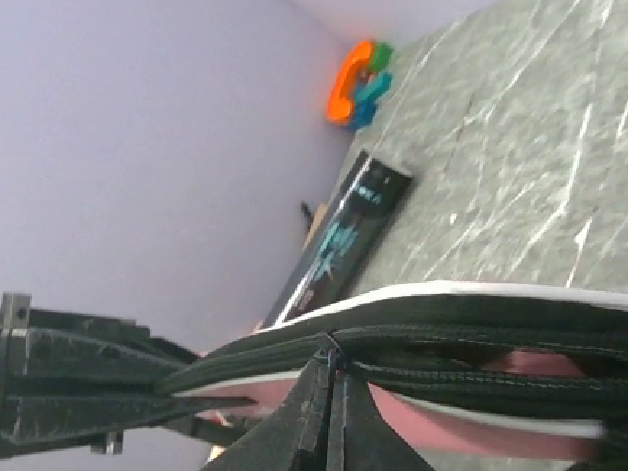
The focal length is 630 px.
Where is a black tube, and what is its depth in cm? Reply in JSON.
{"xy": [366, 200], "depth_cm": 71.7}
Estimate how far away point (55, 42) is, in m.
0.785
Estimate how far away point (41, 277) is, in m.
0.801
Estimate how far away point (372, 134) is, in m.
0.881
